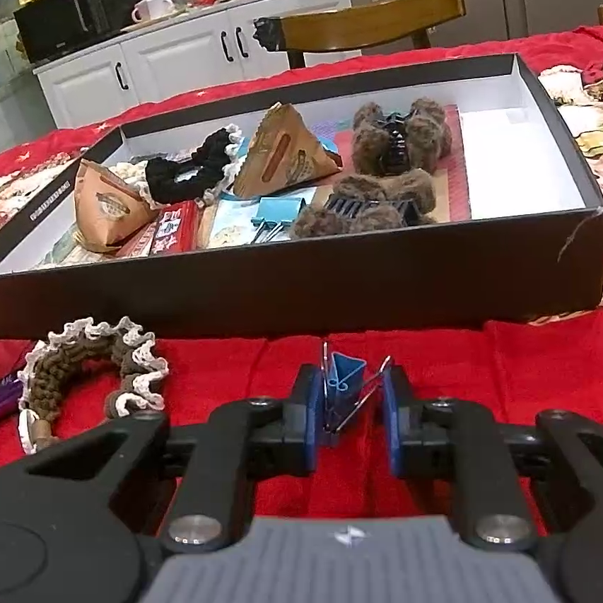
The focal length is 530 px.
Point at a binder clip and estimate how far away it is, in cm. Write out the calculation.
Position in the image: (347, 387)
Edges: (336, 443), (355, 358)
Span in the image = √((355 − 336)² + (443 − 358)²) = 87 px
Physical span ≈ 2.5 cm
Distance = focal length × physical span ÷ span in the image = 530 × 2.5 ÷ 87 = 15.2 cm
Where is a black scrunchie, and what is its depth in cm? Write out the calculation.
Position in the image: (209, 160)
Edges: (149, 189), (228, 156)
Span in the image = √((228 − 149)² + (189 − 156)²) = 86 px
Physical span ≈ 5.2 cm
Distance = focal length × physical span ÷ span in the image = 530 × 5.2 ÷ 86 = 32.0 cm
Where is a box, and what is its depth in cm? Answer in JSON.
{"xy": [527, 256], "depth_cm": 16.8}
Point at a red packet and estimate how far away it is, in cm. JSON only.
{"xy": [174, 237], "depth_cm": 25.9}
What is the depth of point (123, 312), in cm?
21.2
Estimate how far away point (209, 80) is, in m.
1.811
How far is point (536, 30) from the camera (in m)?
1.255
